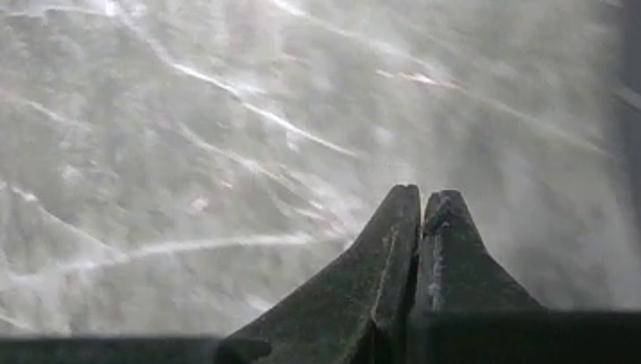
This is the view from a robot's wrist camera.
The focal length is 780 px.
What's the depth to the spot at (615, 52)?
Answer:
Maybe 19.5 cm.
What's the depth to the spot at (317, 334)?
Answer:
Maybe 8.2 cm.
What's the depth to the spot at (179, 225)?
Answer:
Maybe 22.8 cm.
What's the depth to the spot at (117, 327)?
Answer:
Maybe 23.6 cm.
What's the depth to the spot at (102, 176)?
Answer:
Maybe 23.2 cm.
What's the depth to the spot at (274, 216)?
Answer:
Maybe 22.1 cm.
